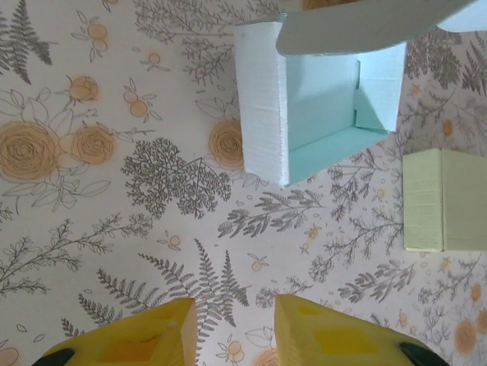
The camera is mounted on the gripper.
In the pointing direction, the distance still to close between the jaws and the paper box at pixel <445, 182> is 22cm.
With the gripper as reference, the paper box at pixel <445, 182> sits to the right.
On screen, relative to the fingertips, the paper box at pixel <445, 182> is higher.
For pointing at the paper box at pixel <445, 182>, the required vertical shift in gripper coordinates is down.
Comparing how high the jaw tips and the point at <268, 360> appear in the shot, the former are higher.
